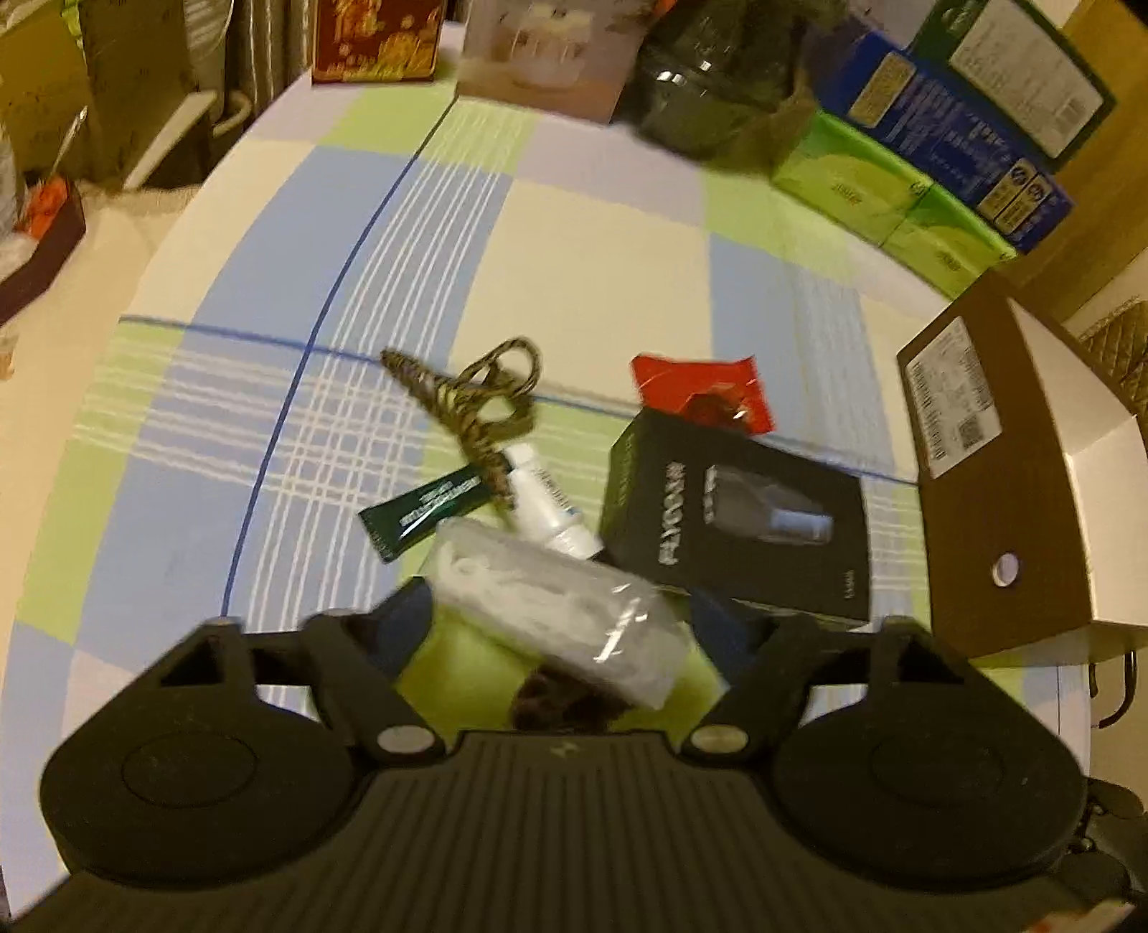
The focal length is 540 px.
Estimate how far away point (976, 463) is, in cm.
26.1
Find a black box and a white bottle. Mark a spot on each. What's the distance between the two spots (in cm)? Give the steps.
Black box: pixel (711, 509), depth ≈ 21.2 cm
White bottle: pixel (544, 516), depth ≈ 21.2 cm
Difference in the image plane ≈ 6.8 cm
Depth difference = 21.2 - 21.2 = 0.0 cm
Total distance = √(difference in the image plane² + depth difference²) = √(6.8² + 0.0²) = 6.8 cm
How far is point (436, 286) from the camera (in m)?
0.276
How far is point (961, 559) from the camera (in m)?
0.258
